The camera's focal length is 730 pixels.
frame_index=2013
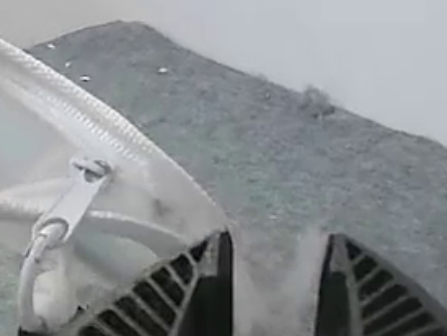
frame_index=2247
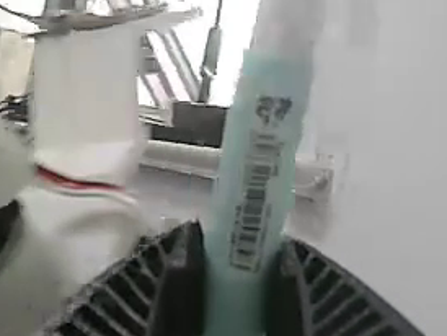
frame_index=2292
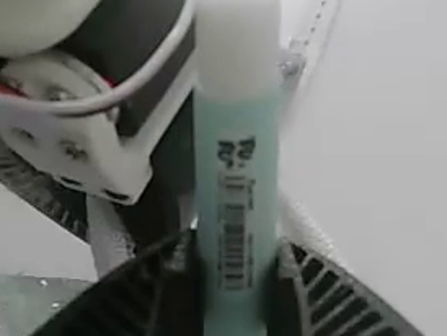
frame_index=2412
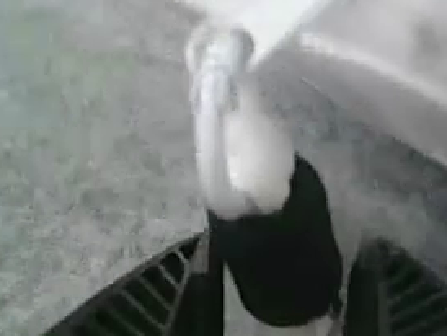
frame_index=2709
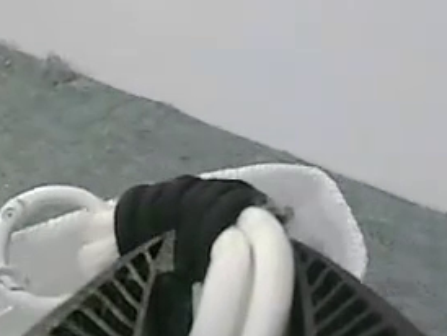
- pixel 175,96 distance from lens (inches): 22.3
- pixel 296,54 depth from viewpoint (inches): 19.5
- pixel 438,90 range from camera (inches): 17.8
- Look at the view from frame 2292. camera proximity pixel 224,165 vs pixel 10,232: pixel 224,165
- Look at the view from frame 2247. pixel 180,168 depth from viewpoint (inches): 30.8
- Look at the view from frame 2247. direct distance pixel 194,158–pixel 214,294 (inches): 25.0
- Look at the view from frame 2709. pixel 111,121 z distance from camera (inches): 21.9
